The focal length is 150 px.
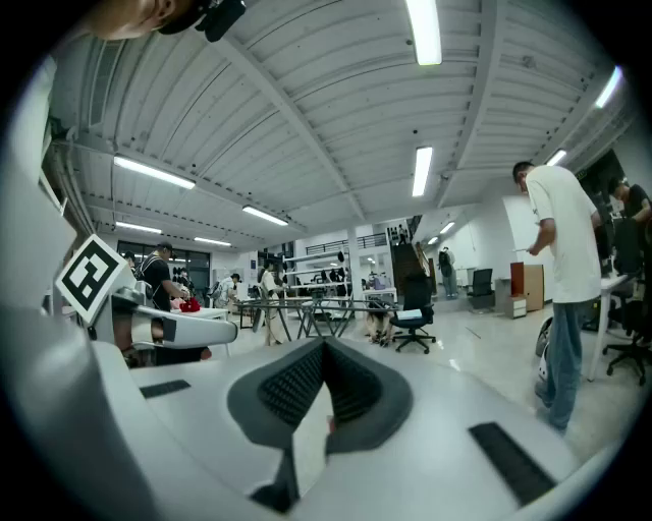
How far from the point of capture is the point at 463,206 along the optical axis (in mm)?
3193

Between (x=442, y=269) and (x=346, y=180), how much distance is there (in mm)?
3599

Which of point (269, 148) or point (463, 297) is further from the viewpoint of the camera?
point (463, 297)

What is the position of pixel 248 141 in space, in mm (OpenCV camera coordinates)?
(-1072, -1581, 1563)

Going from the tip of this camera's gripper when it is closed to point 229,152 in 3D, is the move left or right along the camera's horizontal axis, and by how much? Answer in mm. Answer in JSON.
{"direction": "left", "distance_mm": 1391}

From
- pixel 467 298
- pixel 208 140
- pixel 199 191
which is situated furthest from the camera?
pixel 467 298

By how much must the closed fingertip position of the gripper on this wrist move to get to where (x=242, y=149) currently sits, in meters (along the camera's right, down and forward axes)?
(-1.183, -1.608, 1.546)

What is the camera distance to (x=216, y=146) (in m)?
1.476

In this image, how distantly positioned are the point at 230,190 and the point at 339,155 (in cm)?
211.4

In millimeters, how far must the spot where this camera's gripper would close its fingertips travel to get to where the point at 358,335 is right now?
2995

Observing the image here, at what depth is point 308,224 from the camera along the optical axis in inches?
187.05

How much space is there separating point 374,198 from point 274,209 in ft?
7.916

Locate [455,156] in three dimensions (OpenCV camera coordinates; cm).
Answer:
(205.1, -174.0, 178.3)

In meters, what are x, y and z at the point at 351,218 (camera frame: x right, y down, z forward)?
(0.643, -1.305, 4.392)

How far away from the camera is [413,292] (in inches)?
87.94

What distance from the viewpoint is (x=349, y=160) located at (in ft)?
7.063

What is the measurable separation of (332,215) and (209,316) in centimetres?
368.2

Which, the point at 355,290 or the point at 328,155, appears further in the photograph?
the point at 355,290

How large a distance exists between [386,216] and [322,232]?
6.531 feet

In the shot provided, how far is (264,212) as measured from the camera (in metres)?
2.901

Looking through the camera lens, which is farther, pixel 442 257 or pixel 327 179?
pixel 442 257

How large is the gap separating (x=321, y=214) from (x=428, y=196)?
2.825 metres

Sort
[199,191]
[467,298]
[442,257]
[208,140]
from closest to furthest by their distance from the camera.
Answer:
[208,140]
[199,191]
[467,298]
[442,257]

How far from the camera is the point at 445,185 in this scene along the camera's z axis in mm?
2557

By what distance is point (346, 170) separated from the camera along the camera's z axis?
239.4 cm

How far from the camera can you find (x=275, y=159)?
197.2cm

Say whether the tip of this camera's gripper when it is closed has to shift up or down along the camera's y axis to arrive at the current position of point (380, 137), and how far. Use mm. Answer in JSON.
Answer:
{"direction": "up", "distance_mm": 1755}
